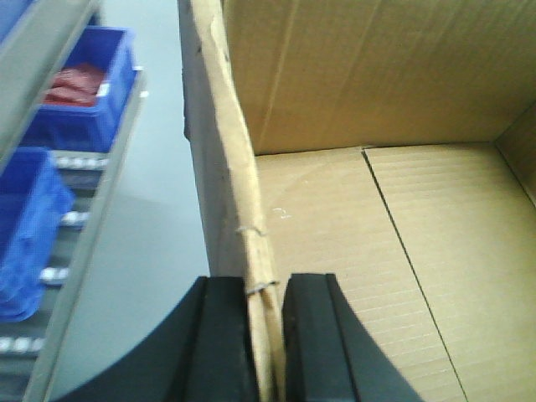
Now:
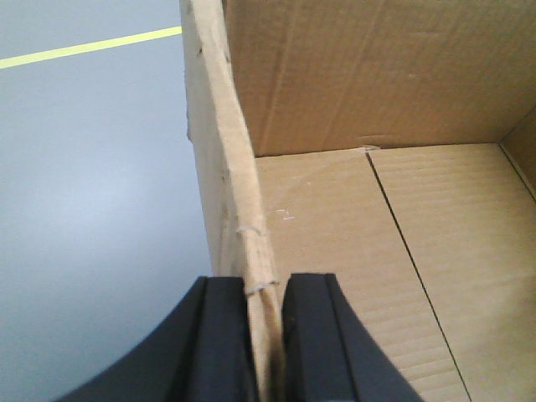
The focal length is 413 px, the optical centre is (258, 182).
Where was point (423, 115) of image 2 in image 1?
[420, 113]
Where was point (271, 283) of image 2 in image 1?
moved
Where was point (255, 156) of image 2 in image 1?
[255, 155]
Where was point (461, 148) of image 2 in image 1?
[457, 147]
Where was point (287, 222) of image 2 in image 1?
[284, 221]
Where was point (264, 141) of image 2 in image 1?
[261, 140]
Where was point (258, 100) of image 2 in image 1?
[255, 99]
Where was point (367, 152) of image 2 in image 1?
[363, 150]
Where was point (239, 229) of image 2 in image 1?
moved
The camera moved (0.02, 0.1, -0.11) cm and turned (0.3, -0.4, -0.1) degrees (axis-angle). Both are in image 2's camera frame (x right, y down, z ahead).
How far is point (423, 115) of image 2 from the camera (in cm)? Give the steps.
Match in image 1: (420, 113)
Lens distortion: small
With the camera's turn undone = (420, 113) rotated by (-0.3, 0.4, 0.1) degrees = (423, 115)
Shift in x = 423 - 423 = 0 px, too small to triangulate
Depth ≈ 33.2 cm
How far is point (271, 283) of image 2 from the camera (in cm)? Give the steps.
Match in image 1: it moved, so can't triangulate
Depth ≈ 8.8 cm
